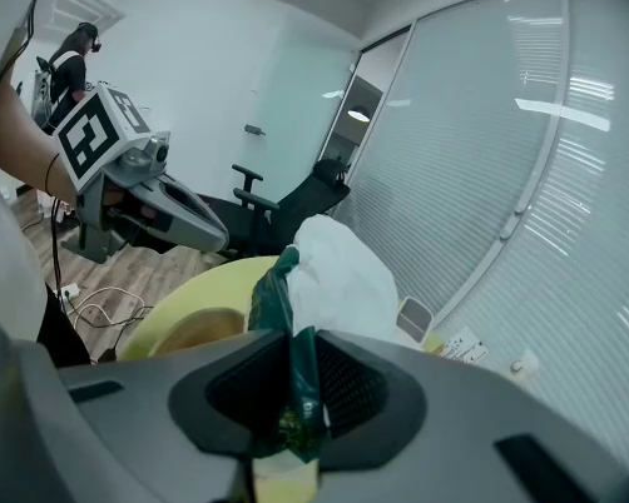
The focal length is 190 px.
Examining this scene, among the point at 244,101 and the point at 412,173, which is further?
the point at 244,101

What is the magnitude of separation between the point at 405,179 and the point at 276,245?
81.8 centimetres

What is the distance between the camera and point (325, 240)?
0.433 feet

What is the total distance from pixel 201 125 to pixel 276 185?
40.94 inches

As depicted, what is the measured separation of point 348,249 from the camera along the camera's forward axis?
134mm

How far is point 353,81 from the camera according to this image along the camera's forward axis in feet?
5.53

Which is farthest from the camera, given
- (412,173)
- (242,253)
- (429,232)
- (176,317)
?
(242,253)

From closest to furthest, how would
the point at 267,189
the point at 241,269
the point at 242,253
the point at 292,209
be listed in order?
the point at 241,269 → the point at 242,253 → the point at 292,209 → the point at 267,189

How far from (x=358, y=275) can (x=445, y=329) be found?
0.70 metres

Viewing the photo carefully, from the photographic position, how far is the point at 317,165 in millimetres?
1233

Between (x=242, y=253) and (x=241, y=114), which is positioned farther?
(x=241, y=114)

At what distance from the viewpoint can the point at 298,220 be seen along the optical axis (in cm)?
113.0

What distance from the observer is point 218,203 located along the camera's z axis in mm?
1170

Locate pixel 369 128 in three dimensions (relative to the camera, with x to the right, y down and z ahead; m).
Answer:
(0.401, -0.868, 1.161)

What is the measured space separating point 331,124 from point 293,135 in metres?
0.44

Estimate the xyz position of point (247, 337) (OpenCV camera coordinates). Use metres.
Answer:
(-0.034, 0.045, 0.091)

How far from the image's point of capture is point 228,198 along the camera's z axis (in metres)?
1.97

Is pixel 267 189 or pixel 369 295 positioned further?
pixel 267 189

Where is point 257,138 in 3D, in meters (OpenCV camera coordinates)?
(-0.581, -1.174, 1.695)

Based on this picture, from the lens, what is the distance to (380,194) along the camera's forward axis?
3.350 feet

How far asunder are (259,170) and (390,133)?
1408 millimetres

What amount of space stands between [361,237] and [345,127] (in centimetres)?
171.2

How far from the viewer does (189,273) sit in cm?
119.1
